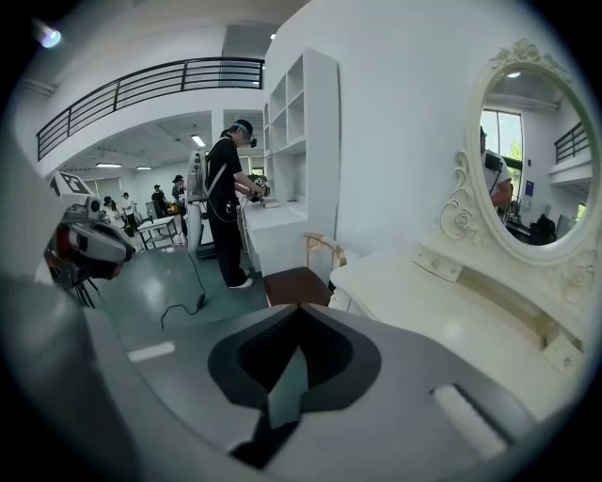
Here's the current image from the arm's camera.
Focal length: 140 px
Depth to the surface at x=297, y=138, please.
a: 59.4 inches
b: 33.2 inches
c: 18.5 inches
d: 106.3 inches
b

What is the depth value of the surface at x=253, y=221?
a: 36.9 inches
b: 54.1 inches
a

what is distance between the surface at x=302, y=232 and the surface at x=305, y=215
a: 6.3 inches
b: 2.3 inches
c: 3.8 inches
a

The surface at x=305, y=215 or the surface at x=432, y=261: which one is nearer the camera?
a: the surface at x=305, y=215
b: the surface at x=432, y=261
b

Work out how far the surface at x=194, y=276 is from the camera's viewpoint.
a: 113.9 inches
b: 61.6 inches
b

